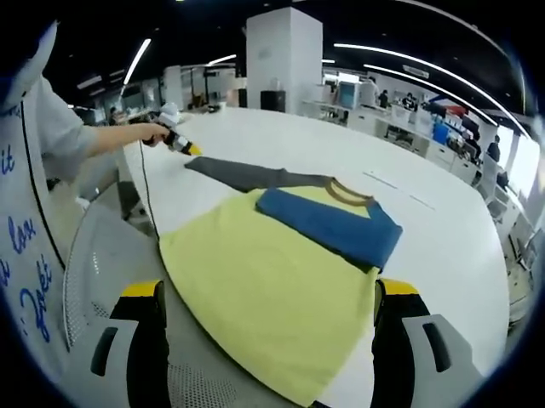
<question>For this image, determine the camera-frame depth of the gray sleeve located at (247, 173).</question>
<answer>It's roughly 50.9 cm from the lens.</answer>
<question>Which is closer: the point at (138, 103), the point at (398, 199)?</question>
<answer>The point at (398, 199) sits closer.</answer>
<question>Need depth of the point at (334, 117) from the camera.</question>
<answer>About 410.2 cm from the camera.</answer>
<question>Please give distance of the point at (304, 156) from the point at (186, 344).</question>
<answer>Around 61.8 cm.</answer>
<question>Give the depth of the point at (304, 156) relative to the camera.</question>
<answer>About 61.4 cm from the camera.</answer>
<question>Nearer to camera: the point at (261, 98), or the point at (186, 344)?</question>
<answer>The point at (186, 344).</answer>
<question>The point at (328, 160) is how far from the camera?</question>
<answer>Maybe 59.6 cm.</answer>
